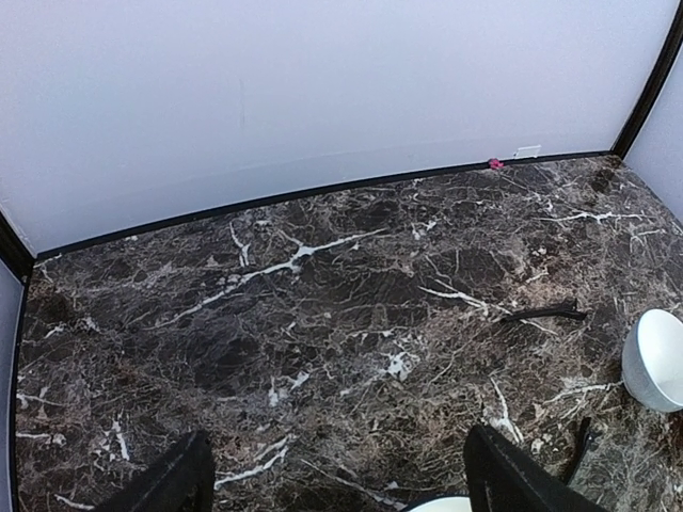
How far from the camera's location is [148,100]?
0.324 metres

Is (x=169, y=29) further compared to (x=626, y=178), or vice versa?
(x=626, y=178)

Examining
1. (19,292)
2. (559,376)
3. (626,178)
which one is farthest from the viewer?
(626,178)

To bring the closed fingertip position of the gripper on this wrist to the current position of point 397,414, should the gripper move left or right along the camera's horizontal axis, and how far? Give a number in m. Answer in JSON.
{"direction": "right", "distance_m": 0.055}

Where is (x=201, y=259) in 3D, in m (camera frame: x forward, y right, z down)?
(0.397, -0.148, 0.003)

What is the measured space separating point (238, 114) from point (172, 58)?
0.330ft

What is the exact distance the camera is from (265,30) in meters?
0.312

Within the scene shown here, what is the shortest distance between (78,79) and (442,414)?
0.475m

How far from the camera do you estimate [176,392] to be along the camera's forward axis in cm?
30.0

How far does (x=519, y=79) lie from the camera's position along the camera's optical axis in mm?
456

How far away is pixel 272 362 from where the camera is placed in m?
0.327

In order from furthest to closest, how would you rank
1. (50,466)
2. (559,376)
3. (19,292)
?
(19,292)
(559,376)
(50,466)

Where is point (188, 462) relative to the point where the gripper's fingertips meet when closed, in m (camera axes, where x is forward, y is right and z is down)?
(-0.017, -0.038, -0.004)

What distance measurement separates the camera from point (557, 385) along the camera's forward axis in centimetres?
31.5

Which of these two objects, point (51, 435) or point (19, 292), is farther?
point (19, 292)

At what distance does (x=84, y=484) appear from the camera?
0.230 meters

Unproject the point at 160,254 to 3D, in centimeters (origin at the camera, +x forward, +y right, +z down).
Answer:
(39.8, -20.1, -0.3)

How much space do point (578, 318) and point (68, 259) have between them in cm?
63.4

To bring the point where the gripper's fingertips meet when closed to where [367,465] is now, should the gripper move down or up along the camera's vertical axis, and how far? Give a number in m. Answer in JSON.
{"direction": "down", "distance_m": 0.119}

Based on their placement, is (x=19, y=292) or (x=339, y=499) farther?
(x=19, y=292)

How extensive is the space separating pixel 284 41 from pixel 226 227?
225 mm

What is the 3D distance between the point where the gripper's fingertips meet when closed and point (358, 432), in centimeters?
22.0

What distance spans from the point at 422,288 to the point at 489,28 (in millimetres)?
343

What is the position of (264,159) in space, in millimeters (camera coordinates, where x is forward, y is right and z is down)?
(436, -84, -120)

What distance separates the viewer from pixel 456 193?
1.611 feet

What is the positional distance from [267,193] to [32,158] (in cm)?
30.6

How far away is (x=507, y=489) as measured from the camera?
6.5 centimetres
